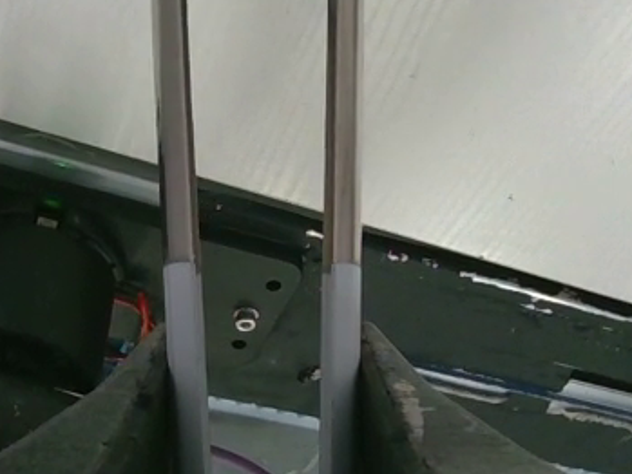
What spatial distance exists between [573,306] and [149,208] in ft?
0.617

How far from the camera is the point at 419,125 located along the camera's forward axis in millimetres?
275

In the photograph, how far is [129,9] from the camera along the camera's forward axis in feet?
0.776

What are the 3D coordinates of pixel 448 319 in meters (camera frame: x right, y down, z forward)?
(0.057, 0.036, 0.348)

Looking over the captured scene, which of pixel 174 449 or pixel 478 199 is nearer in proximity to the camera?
pixel 174 449

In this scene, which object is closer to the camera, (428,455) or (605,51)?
(428,455)

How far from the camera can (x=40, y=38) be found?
24.2cm

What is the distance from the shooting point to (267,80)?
25.8 cm

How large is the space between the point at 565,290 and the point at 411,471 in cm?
27.9

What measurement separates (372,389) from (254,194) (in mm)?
194

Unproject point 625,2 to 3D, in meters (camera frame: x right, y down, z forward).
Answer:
(0.095, -0.073, 0.246)

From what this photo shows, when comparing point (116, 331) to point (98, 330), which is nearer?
point (98, 330)

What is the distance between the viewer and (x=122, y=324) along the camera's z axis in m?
0.323

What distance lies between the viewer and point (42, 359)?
245mm

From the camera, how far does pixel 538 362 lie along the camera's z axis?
374 millimetres

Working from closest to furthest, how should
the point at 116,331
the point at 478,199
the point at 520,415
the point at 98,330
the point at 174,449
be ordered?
the point at 174,449 < the point at 98,330 < the point at 478,199 < the point at 116,331 < the point at 520,415

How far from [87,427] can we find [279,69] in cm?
18.2

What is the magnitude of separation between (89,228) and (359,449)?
19.0 centimetres

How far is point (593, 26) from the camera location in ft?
0.826

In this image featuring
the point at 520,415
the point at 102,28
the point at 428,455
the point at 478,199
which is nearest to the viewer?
the point at 428,455

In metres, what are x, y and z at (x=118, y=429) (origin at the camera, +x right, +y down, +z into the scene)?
(-0.023, 0.023, 0.091)

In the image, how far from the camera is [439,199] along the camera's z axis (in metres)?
0.300

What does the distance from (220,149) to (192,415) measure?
168mm
